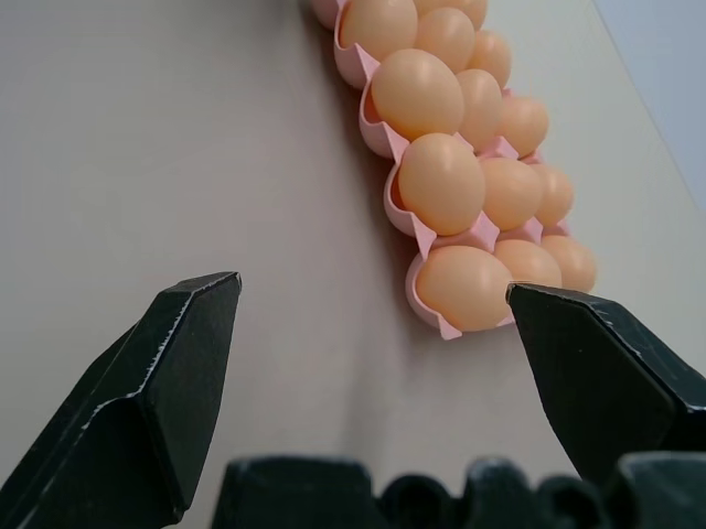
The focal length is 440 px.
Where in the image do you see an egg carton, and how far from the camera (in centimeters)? (388, 131), 20.0 cm
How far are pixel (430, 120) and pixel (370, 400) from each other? ~12.7 cm
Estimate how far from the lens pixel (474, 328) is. ~19.5 cm
